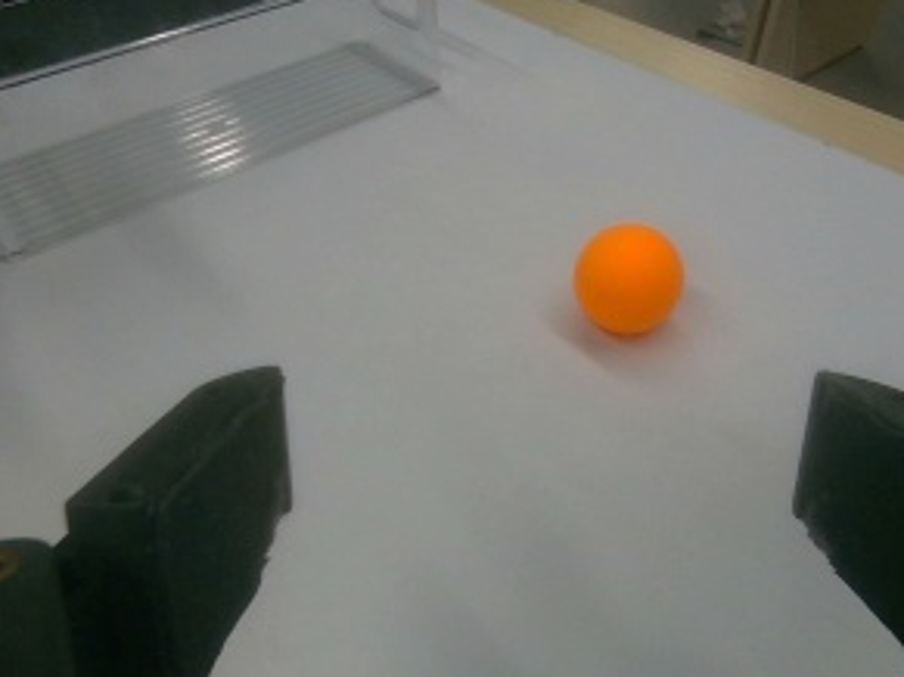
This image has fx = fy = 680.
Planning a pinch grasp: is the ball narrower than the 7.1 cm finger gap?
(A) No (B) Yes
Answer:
(B)
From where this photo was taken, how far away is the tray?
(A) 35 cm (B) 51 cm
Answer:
(A)
